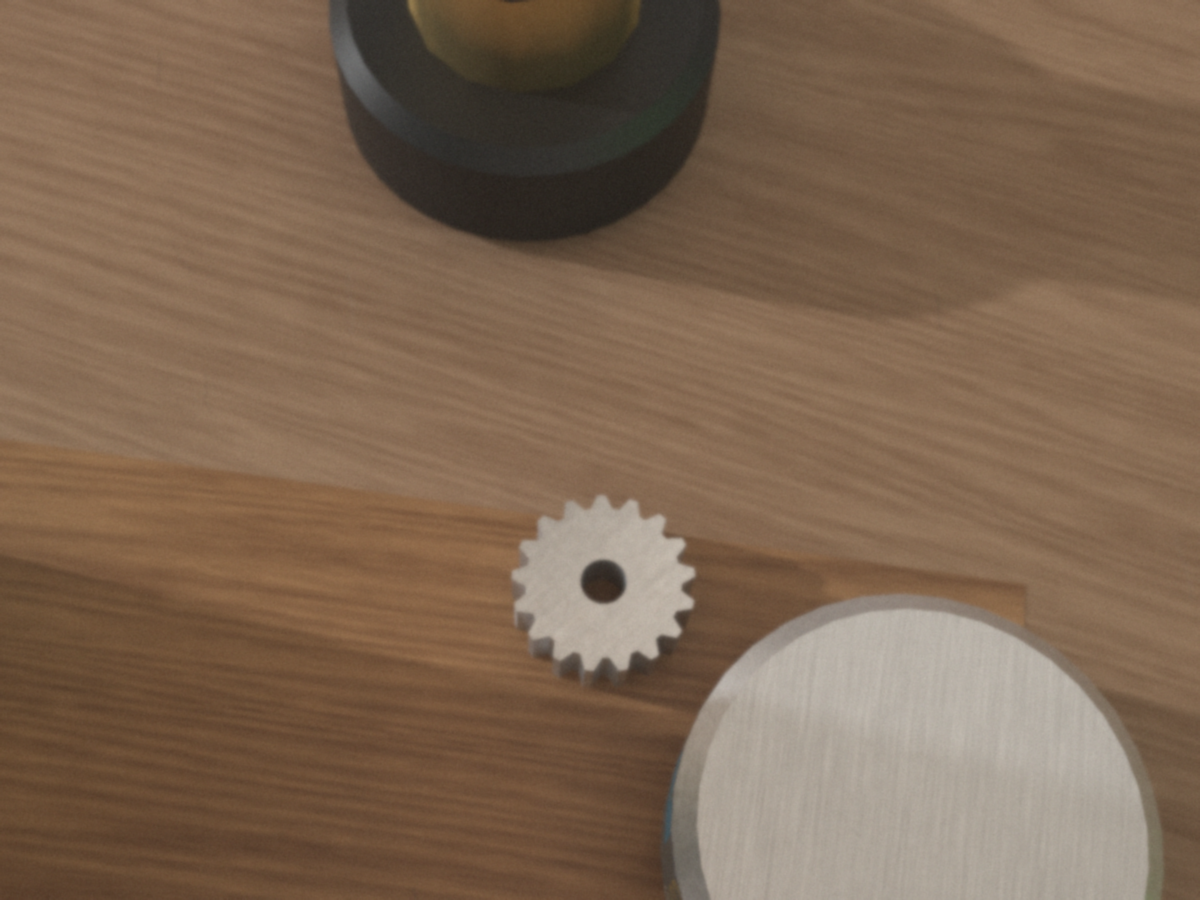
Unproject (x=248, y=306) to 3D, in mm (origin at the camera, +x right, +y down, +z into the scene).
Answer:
(-75, -30, 352)

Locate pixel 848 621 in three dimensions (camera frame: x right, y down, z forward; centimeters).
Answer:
(4.4, 3.0, 29.4)

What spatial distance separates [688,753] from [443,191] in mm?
129

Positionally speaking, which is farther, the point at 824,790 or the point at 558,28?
the point at 558,28

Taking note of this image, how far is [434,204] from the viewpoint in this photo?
0.35 meters

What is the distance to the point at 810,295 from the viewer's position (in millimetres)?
357

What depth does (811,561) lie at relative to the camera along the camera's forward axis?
33.5cm

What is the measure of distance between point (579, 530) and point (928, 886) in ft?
0.31

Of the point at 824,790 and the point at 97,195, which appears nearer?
the point at 824,790

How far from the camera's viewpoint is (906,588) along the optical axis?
333 mm

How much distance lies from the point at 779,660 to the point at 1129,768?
0.206ft

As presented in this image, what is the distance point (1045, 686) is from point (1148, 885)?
0.04 m

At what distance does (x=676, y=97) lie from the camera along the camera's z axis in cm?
33.6

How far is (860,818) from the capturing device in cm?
28.1

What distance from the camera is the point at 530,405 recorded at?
1.133ft

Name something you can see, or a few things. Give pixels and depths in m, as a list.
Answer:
- gear (616,561): 0.319 m

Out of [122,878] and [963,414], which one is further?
[963,414]

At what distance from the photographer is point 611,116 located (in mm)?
331
